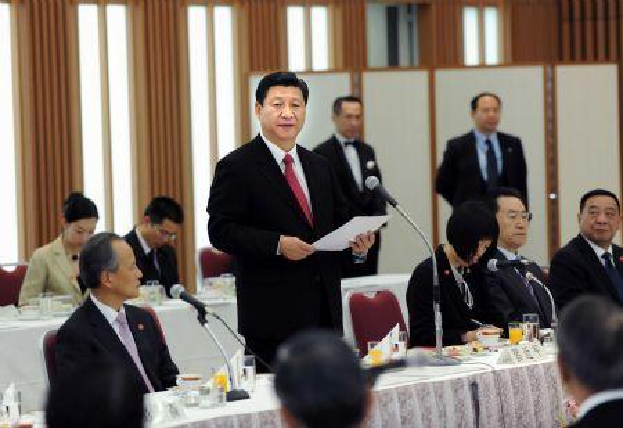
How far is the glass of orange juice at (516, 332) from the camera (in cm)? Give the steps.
Endpoints: (515, 322), (515, 344)
True size ≈ 7.9 cm
Apparent size = 344 − 322 = 22 px
Focal length ≈ 2530 px
Depth = focal length × true size ÷ apparent size = 2530 × 7.9 ÷ 22 = 908.5 cm
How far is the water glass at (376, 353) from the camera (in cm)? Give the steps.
Endpoints: (372, 341), (377, 364)
True size ≈ 7.9 cm
Apparent size = √((377 − 372)² + (364 − 341)²) = 24 px
Depth = focal length × true size ÷ apparent size = 2530 × 7.9 ÷ 24 = 832.8 cm
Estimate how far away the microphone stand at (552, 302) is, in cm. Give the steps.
Endpoints: (529, 271), (555, 325)
True size ≈ 23.9 cm
Apparent size = √((555 − 529)² + (325 − 271)²) = 60 px
Depth = focal length × true size ÷ apparent size = 2530 × 23.9 ÷ 60 = 1007.8 cm
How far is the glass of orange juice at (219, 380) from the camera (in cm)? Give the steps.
Endpoints: (224, 371), (224, 391)
True size ≈ 6.0 cm
Apparent size = 391 − 371 = 20 px
Depth = focal length × true size ÷ apparent size = 2530 × 6.0 ÷ 20 = 759.0 cm
